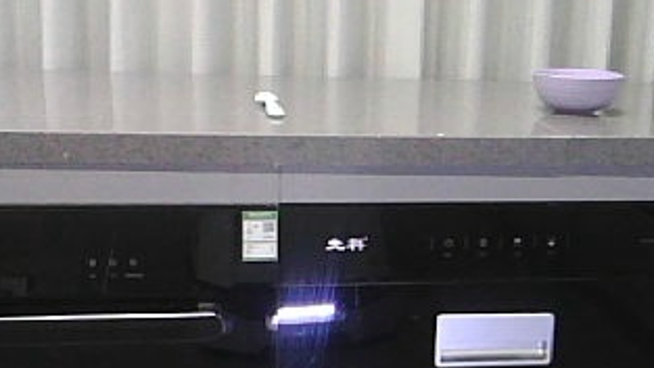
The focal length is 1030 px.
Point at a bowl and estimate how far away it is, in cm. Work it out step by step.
Pixel: (571, 88)
Edges: (538, 92), (617, 92)
Apparent size = 617 - 538 = 79 px
Real size ≈ 11.1 cm
Depth = focal length * real size / apparent size = 1030 * 11.1 / 79 = 144.7 cm
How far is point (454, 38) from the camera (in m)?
1.92
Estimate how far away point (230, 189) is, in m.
1.27
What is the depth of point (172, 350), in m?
1.30
